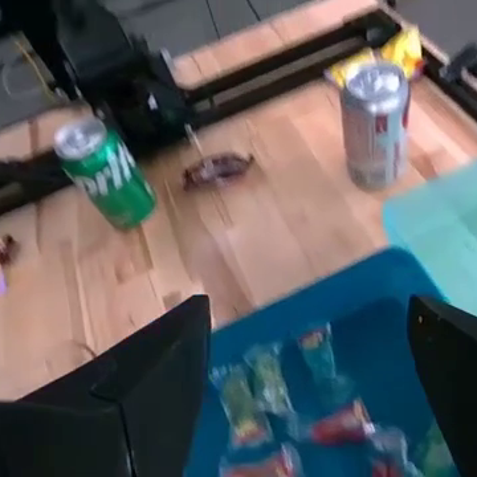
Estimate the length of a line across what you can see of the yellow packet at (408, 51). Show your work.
Actual span ≈ 5.0 cm
Endpoints: (394, 37), (421, 63)
Apparent span = sqrt((421 - 394)^2 + (63 - 37)^2) = 37 px
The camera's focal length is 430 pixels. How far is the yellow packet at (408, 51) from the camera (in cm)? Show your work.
Depth = focal length * actual span / apparent span = 430 * 5.0 / 37 = 58.1 cm
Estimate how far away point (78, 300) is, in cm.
47.1
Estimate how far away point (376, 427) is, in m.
0.34
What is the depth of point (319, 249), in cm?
44.8
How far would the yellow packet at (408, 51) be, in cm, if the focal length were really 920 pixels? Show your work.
Depth = focal length * actual span / apparent span = 920 * 5.0 / 37 = 124.3 cm
